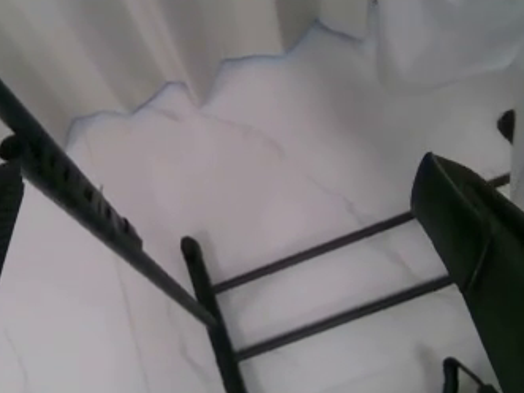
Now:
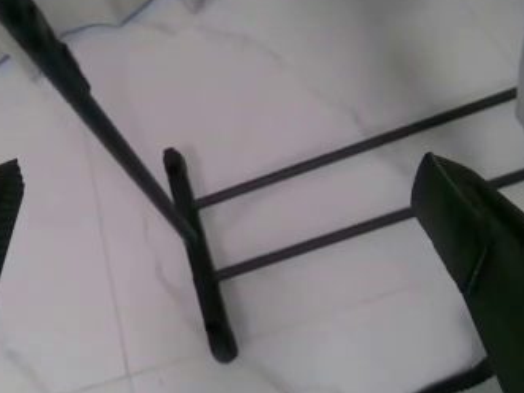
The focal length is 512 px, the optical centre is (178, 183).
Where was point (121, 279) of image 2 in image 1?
[150, 358]
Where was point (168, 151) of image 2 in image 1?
[185, 239]
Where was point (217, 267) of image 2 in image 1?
[236, 348]
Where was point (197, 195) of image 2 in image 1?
[214, 282]
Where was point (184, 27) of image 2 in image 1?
[191, 115]
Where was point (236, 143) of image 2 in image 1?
[246, 230]
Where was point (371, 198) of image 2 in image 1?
[367, 284]
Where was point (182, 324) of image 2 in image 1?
out of view
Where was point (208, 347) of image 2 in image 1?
out of view
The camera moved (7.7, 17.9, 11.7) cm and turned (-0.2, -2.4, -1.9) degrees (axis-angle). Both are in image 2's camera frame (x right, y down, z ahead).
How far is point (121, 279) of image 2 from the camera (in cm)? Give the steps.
In image 1: (150, 358)
Lens distortion: small
Without the rotation = (150, 358) rotated by (0.2, 2.4, 1.9) degrees = (166, 355)
Shift in y = 355 - 279 = 76 px
Pixels from centre = 355 - 183 = 172 px
Depth = (focal length · move down - pixels from centre · move ahead) / shift = (512 · 17.9 - 172 · 11.7) / 76 = (9164.8 - 2012.4) / 76 = 7152.4 / 76 = 94.1 cm
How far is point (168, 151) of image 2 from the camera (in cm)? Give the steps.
In image 1: (185, 239)
Lens distortion: small
Without the rotation = (185, 239) rotated by (0.2, 2.4, 1.9) degrees = (205, 238)
Shift in y = 238 - 151 = 87 px
Pixels from centre = 238 - 183 = 55 px
Depth = (focal length · move down - pixels from centre · move ahead) / shift = (512 · 17.9 - 55 · 11.7) / 87 = (9164.8 - 643.5) / 87 = 8521.3 / 87 = 97.9 cm
